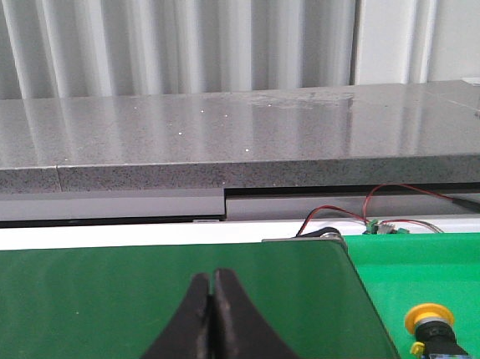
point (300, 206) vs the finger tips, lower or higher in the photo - higher
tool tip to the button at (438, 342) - 28.1 cm
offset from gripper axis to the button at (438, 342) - right by 17.2 cm, down by 15.1 cm
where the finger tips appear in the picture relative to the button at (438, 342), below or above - above
